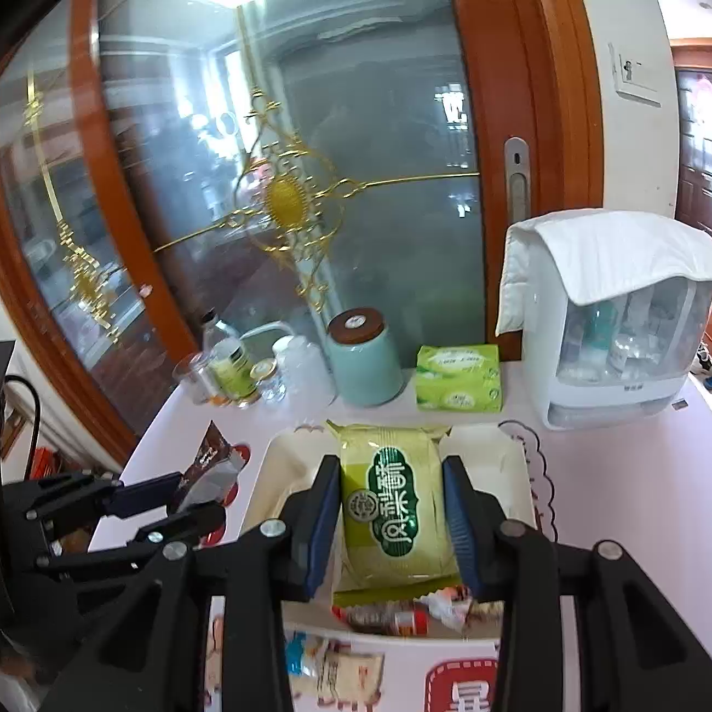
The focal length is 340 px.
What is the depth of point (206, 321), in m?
0.50
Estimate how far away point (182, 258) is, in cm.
50.5
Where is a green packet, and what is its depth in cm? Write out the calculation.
Pixel: (452, 377)
Endpoints: (414, 378), (500, 378)
Size in the image = 500 - 414 = 86 px
Real size ~ 12.4 cm
Depth = focal length * real size / size in the image = 340 * 12.4 / 86 = 49.0 cm
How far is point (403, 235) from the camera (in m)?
0.48
